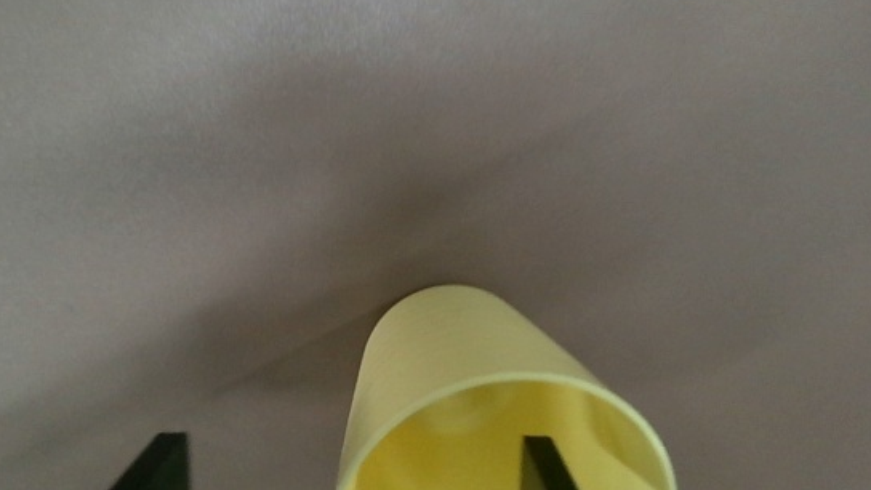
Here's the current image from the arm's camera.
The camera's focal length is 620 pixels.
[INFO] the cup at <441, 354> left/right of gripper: right
